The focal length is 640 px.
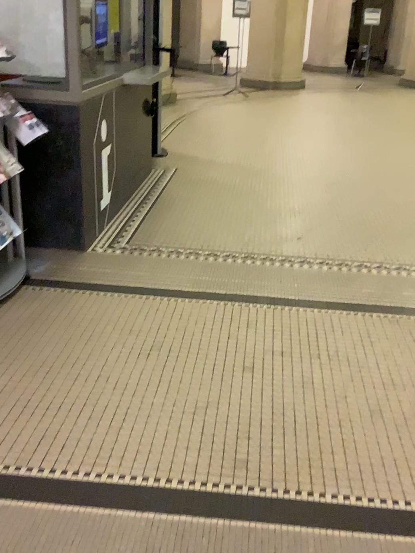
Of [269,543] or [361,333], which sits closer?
[269,543]

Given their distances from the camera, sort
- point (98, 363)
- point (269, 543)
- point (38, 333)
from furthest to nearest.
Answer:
point (38, 333) > point (98, 363) > point (269, 543)

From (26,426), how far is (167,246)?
212 centimetres

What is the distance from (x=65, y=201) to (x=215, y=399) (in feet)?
6.62

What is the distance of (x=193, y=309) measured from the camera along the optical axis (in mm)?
3393

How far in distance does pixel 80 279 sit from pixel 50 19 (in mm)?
1508

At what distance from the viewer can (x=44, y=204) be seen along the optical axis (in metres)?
4.07

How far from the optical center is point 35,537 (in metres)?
1.88

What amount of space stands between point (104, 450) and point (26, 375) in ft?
2.08

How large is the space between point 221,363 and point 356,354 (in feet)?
2.19

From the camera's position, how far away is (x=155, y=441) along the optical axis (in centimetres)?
234

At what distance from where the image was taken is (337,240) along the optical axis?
14.9 feet

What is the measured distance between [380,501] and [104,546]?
35.4 inches

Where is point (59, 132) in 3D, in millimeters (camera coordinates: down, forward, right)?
(-887, 3977, -916)

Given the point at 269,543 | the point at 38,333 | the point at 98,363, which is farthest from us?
the point at 38,333

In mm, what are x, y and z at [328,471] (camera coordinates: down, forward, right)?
(688, 2217, 429)

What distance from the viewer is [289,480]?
217 centimetres

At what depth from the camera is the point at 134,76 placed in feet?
16.2

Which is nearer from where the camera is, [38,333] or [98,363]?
[98,363]

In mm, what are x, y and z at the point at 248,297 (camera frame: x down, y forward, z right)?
(120, 3568, 228)

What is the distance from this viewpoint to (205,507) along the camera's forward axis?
2028 mm

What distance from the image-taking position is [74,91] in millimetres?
3883
